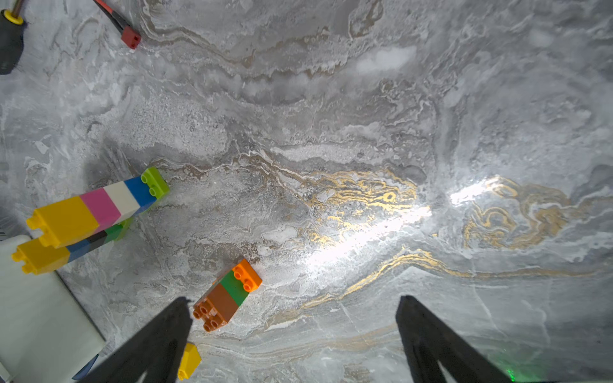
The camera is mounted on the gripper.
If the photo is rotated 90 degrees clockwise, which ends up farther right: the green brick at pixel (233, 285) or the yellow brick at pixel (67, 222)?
the yellow brick
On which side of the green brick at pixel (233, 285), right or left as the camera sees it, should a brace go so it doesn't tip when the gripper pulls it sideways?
right
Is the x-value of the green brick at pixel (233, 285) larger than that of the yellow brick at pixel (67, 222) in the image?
yes
